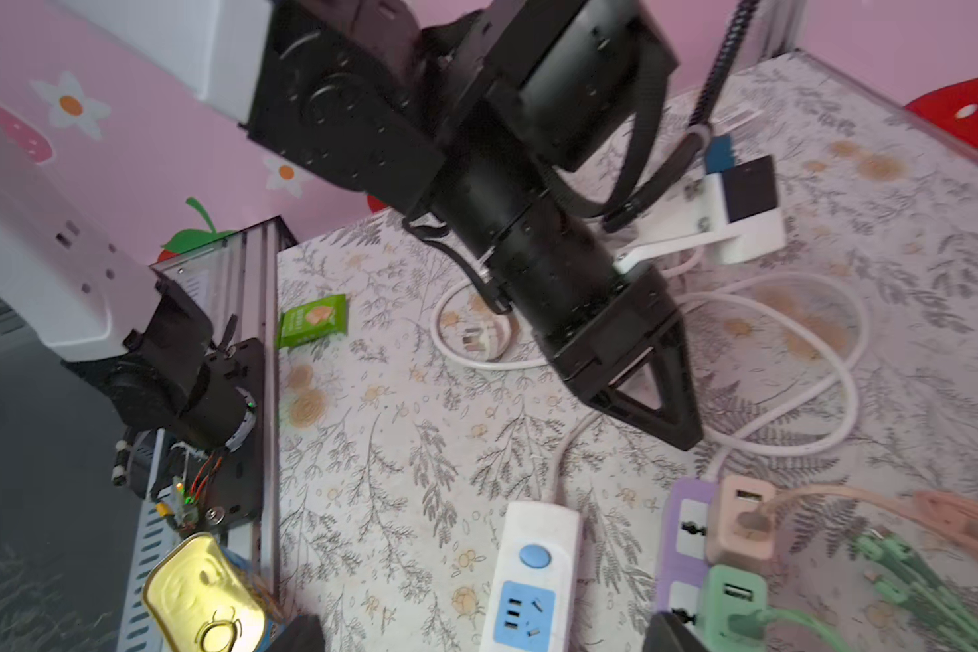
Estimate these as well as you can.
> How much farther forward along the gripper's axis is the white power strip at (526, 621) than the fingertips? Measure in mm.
Approximately 124 mm.
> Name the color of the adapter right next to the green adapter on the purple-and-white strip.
Pink
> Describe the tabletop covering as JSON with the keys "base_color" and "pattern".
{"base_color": "white", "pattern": "floral and leafy"}
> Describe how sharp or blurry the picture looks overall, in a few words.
Slightly soft and grainy
